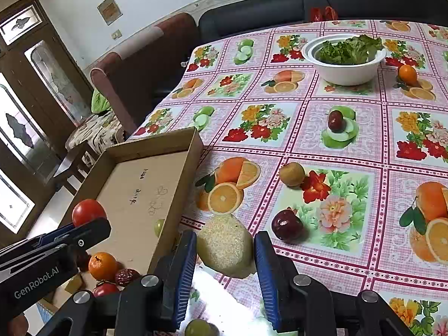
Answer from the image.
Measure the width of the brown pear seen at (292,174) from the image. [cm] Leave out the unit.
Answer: 2.7
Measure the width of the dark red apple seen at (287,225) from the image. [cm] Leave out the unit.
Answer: 2.6
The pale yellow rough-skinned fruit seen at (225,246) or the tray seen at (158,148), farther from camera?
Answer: tray
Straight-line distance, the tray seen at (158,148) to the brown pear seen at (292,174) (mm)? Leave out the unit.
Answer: 236
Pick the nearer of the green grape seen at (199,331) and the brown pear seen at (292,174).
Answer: green grape
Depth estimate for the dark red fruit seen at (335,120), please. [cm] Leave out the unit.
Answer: 26.5
